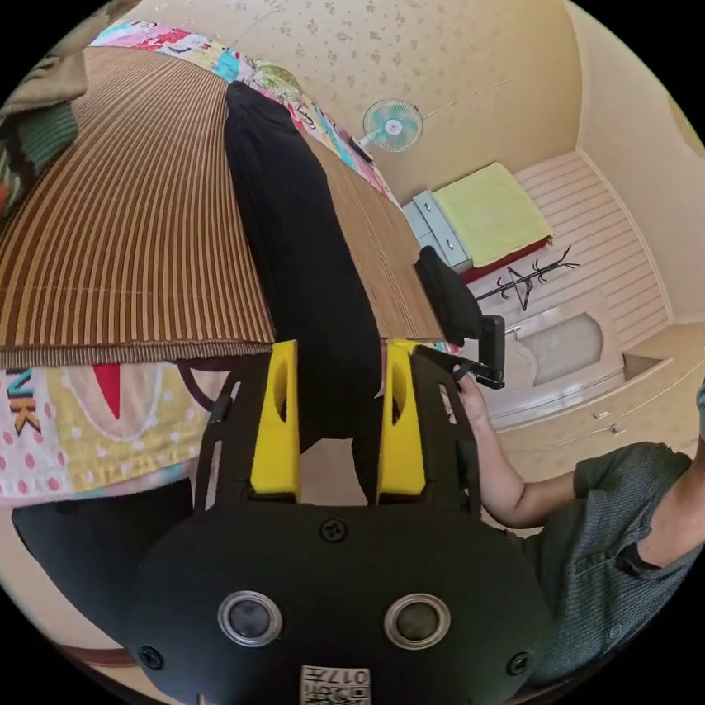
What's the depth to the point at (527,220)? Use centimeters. 174.2 centimeters
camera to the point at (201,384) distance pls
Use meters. 0.172 meters
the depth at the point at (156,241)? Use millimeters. 160 millimeters
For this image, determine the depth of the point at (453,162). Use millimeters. 1774 millimeters
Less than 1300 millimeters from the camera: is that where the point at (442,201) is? no
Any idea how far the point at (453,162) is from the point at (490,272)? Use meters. 1.241 meters
